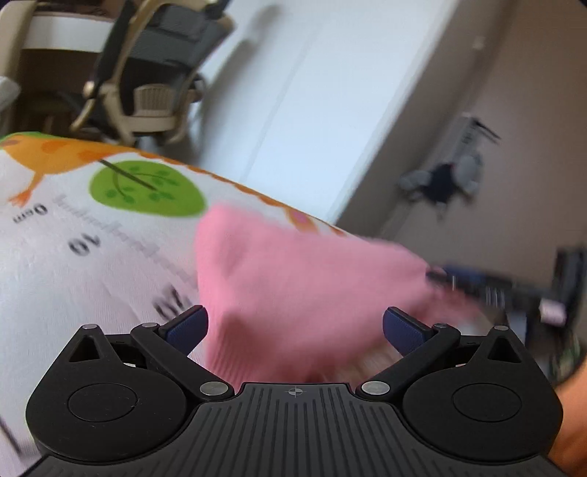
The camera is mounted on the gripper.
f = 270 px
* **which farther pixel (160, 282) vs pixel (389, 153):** Pixel (389, 153).
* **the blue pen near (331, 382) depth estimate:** No blue pen in view.
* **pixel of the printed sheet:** (91, 257)
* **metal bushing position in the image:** No metal bushing in this image.
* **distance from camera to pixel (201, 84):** 108.5 centimetres.
